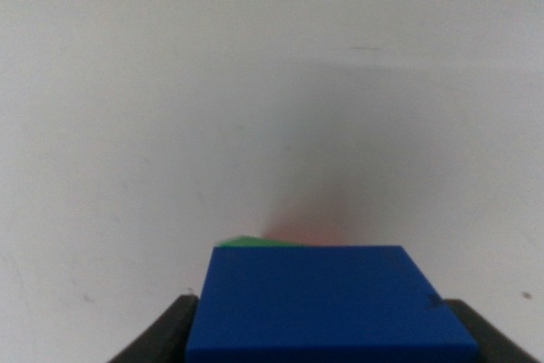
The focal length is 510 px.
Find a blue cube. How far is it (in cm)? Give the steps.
Pixel: (329, 331)
Edge pixels: (192, 327), (463, 327)
Span in the image = 463 - 192 = 271 px
True span ≈ 5.4 cm
Distance from the camera = focal length × true span / span in the image = 510 × 5.4 / 271 = 10.2 cm
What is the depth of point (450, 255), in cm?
27.9
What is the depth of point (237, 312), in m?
0.113
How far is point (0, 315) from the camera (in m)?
0.285
